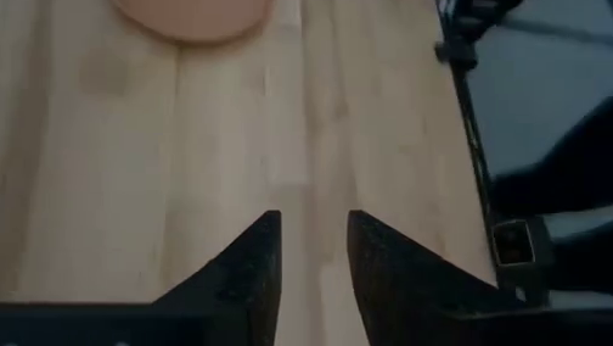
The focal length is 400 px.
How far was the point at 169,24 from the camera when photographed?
41.3cm

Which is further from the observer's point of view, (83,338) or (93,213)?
(93,213)

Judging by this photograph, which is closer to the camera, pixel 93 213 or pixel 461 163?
pixel 93 213

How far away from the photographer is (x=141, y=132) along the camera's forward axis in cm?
36.7

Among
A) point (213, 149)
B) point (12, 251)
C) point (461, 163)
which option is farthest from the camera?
point (461, 163)

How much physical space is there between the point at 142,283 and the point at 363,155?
0.25 m

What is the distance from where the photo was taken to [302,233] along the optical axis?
1.250 ft

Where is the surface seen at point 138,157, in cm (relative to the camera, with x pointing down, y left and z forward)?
(-1.4, 15.7, 35.8)

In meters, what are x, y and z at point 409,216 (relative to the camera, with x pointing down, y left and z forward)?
(0.045, -0.108, 0.423)

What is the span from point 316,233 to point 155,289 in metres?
0.15

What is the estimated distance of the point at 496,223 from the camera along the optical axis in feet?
1.48

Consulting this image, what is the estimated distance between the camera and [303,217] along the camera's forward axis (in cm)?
38.7

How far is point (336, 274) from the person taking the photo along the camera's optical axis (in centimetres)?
37.7

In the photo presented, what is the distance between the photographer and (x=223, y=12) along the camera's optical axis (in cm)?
43.9

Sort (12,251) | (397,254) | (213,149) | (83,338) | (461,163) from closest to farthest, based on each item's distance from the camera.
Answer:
(83,338)
(397,254)
(12,251)
(213,149)
(461,163)

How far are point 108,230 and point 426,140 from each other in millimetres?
348

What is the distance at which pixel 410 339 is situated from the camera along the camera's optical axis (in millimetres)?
69

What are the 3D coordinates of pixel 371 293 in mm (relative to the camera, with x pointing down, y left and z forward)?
(26, -14, 87)

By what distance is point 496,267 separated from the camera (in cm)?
43.3

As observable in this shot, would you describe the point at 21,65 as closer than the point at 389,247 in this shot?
No

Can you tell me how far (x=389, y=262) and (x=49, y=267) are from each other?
0.33 meters

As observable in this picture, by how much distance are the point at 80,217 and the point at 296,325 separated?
0.685 feet

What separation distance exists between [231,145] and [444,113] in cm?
26.6
